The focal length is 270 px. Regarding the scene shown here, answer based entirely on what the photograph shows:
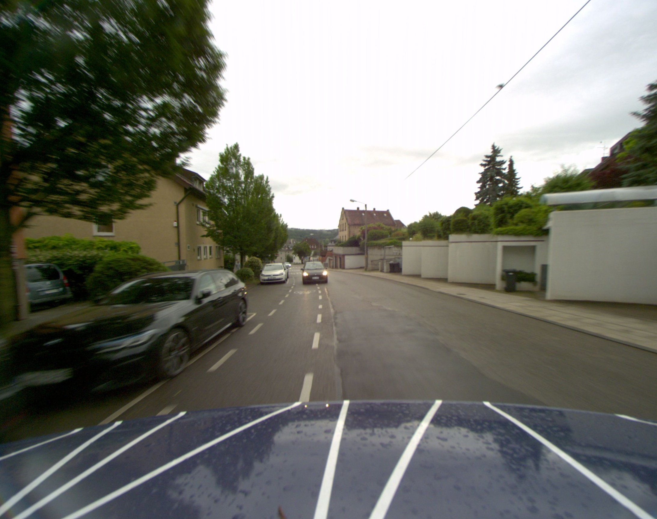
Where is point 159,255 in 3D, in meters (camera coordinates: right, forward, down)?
(-10.90, 18.57, -0.25)

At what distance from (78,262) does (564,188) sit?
2004cm

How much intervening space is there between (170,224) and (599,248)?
2138 cm

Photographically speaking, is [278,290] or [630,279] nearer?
[630,279]

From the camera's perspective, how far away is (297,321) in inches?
301

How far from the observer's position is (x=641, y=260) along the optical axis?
7128 millimetres

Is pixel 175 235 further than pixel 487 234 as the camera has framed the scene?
Yes

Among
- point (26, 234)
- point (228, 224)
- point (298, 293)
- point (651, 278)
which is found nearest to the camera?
point (26, 234)

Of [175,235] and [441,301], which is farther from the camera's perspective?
[175,235]

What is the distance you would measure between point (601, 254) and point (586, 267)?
52 cm

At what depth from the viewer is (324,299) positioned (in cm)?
1138

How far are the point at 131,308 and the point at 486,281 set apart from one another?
15.4 meters

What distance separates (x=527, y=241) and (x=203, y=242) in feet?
70.5

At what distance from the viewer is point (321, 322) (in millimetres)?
7438

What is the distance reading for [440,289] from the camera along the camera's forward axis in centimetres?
1219

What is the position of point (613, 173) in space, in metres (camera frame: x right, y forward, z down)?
(22.11, 19.67, -6.69)

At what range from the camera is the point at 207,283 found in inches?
228

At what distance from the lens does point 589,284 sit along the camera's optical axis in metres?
7.75

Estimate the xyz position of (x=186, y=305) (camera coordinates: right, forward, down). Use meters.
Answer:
(-2.39, 4.80, 0.78)

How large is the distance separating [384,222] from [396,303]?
148ft

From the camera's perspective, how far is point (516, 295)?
9.77 m

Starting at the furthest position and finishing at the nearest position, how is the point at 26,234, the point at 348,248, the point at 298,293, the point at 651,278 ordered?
1. the point at 348,248
2. the point at 298,293
3. the point at 651,278
4. the point at 26,234

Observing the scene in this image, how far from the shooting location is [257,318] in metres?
8.47
